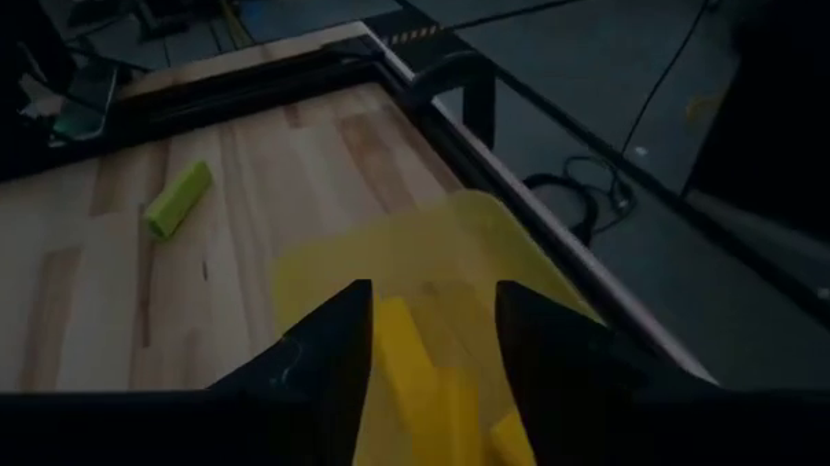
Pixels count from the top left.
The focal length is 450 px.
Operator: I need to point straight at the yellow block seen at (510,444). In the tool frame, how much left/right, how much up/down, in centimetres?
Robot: right 4.2 cm, down 10.8 cm
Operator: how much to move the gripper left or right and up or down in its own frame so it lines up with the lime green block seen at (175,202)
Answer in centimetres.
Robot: left 18.0 cm, down 5.2 cm
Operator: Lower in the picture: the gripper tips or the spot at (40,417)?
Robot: the spot at (40,417)
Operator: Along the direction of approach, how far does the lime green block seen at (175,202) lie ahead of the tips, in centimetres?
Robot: 23.0 cm
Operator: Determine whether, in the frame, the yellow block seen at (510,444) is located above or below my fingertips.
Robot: below
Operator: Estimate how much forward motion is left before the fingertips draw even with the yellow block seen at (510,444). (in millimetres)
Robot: 56 mm
